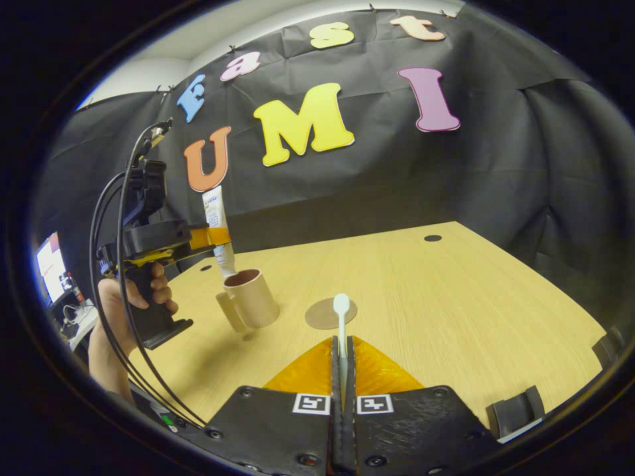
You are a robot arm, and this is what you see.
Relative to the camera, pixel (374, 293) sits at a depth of 36.8 cm.
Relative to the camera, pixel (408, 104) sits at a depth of 50.9 cm.
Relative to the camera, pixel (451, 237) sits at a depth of 51.5 cm.
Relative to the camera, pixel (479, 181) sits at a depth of 51.6 cm.
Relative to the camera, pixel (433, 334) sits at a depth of 22.4 cm.
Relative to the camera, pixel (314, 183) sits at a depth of 70.1 cm.
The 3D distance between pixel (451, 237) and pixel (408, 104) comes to 50.1 cm.
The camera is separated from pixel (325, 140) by 64.1 cm.
